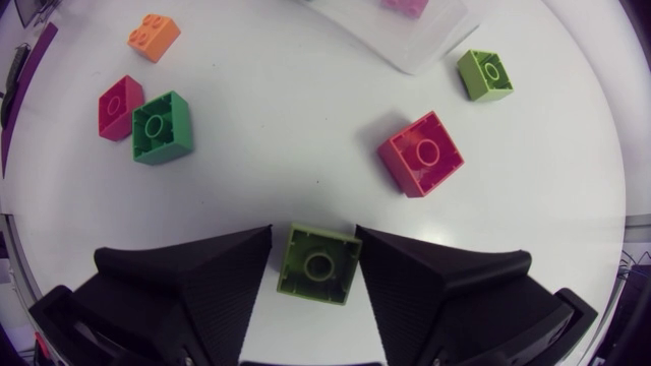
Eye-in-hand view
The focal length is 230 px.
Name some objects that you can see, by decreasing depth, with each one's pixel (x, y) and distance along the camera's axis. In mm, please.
- lime green toy block: [485, 78]; 114 mm
- orange toy block: [156, 33]; 112 mm
- red toy block: [422, 155]; 109 mm
- lime green toy block: [318, 264]; 101 mm
- lime green toy block: [161, 127]; 101 mm

